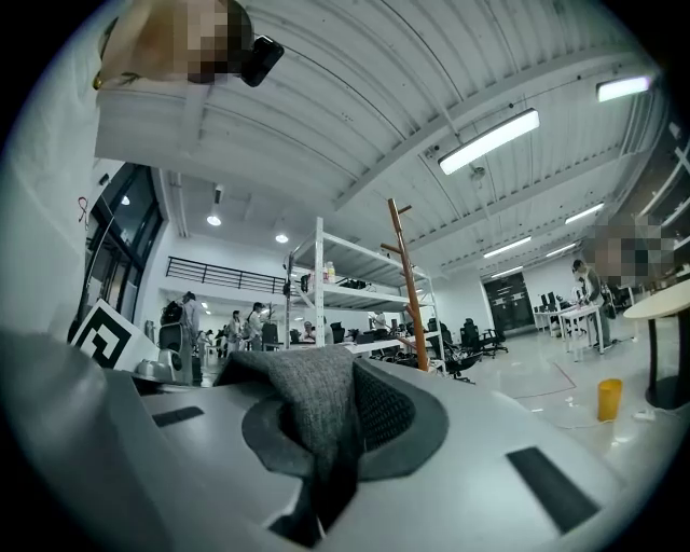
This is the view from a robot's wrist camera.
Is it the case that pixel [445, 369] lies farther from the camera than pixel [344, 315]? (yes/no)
No
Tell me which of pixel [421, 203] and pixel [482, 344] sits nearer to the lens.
Pixel [421, 203]
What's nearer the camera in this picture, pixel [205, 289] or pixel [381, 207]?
Pixel [381, 207]
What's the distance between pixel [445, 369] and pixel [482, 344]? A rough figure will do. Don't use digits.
Two hundred eighty-eight centimetres
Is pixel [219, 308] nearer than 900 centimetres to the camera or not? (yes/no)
Yes
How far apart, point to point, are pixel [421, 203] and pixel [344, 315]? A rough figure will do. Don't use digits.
Three hundred seventy-five centimetres
